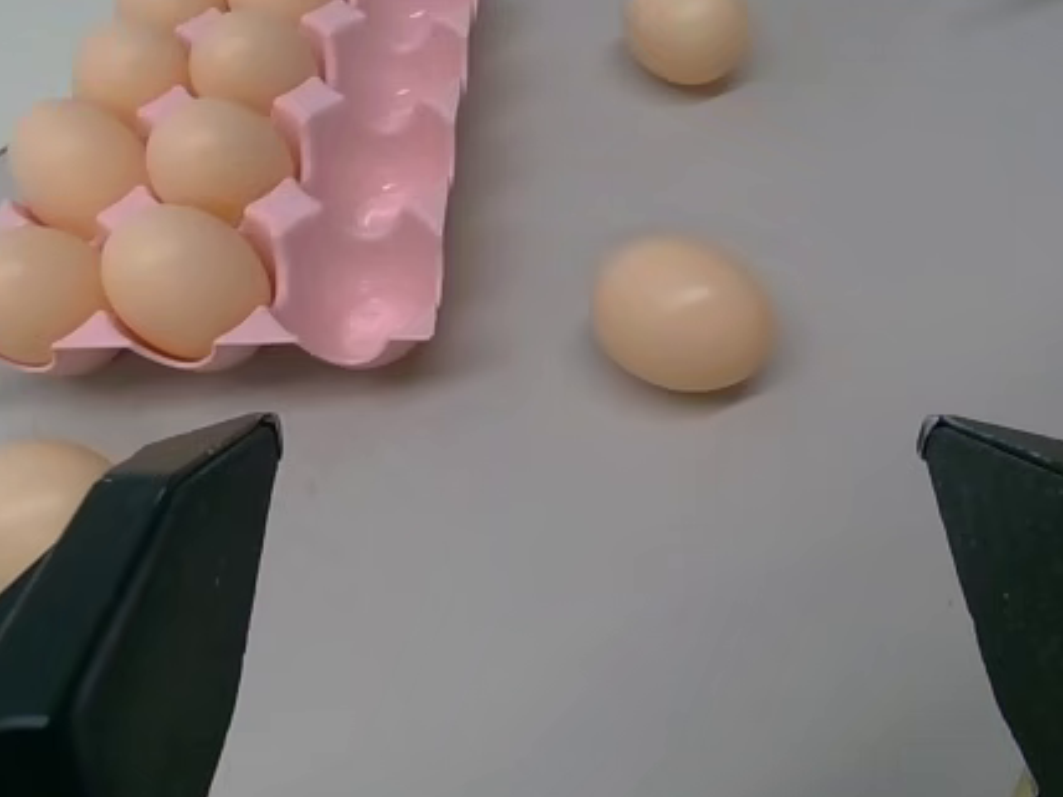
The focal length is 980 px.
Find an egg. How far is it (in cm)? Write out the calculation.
Position in the image: (684, 319)
Opposite edges: (592, 314), (773, 314)
Size in pixels = 773 − 592 = 181 px
Physical size ≈ 4.5 cm
Distance from the camera = focal length × physical size ÷ size in pixels = 980 × 4.5 ÷ 181 = 24.4 cm
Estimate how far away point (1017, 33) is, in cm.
33.0
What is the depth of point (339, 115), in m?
0.300
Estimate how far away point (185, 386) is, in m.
0.271
